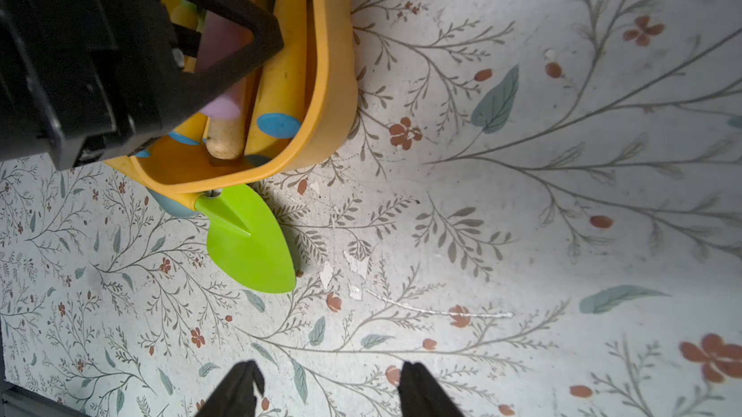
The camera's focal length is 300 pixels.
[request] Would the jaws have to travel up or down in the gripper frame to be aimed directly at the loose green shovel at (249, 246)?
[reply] down
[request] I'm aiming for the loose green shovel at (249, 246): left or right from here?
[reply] left
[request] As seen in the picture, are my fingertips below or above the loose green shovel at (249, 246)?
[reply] below
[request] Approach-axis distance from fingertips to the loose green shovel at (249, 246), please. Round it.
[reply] 14 centimeters
